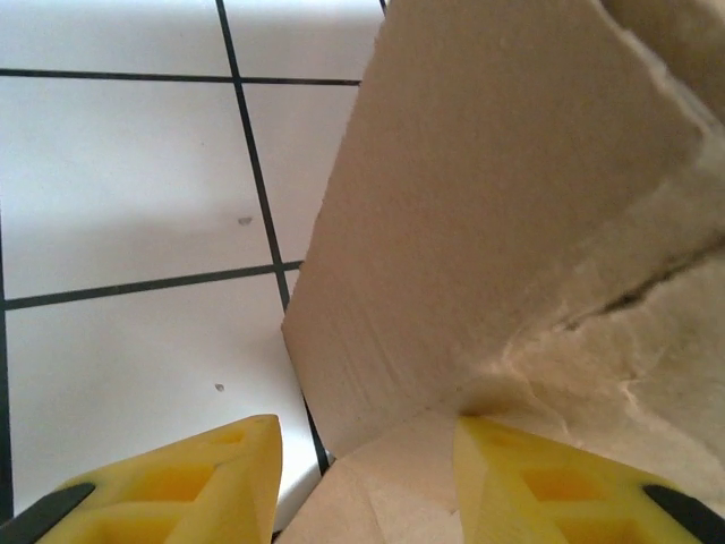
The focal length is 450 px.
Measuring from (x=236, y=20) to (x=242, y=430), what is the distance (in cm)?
22.4

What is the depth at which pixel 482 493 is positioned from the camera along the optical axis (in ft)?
0.25

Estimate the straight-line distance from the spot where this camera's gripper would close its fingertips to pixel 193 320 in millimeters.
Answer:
106

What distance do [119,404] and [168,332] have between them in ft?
0.10

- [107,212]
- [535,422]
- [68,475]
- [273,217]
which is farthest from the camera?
[273,217]

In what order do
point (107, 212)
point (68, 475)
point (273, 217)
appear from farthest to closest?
1. point (273, 217)
2. point (107, 212)
3. point (68, 475)

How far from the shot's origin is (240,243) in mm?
191

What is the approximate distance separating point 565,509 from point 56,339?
0.545ft

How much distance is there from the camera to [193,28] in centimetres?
22.1

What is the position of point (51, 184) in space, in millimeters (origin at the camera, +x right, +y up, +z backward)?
(-121, 35, -174)

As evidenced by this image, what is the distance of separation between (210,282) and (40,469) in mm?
82

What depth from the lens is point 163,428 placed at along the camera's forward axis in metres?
0.16

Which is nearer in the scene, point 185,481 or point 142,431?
point 185,481

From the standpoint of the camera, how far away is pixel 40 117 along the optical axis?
0.18m

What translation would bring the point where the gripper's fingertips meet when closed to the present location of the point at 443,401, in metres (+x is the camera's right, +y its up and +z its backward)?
(0.015, 0.009, 0.005)

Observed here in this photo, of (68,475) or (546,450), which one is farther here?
(68,475)

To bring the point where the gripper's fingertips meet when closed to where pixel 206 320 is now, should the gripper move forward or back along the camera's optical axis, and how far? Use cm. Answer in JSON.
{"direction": "forward", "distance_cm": 8.2}

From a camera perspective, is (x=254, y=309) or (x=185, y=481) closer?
(x=185, y=481)

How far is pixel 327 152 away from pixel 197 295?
0.10m

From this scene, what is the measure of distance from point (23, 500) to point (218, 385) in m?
0.07

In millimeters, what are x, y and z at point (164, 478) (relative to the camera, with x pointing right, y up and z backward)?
(-32, -33, -72)

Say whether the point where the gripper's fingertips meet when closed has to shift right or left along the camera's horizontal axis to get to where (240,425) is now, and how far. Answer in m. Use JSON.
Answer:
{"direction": "left", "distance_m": 0.024}

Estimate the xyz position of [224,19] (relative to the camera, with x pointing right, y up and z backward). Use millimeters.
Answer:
(-70, 132, -230)

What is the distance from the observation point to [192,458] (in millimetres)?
72

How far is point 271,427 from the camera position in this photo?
0.09 m

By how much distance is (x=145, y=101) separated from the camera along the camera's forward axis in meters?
0.20

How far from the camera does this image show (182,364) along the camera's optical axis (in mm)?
167
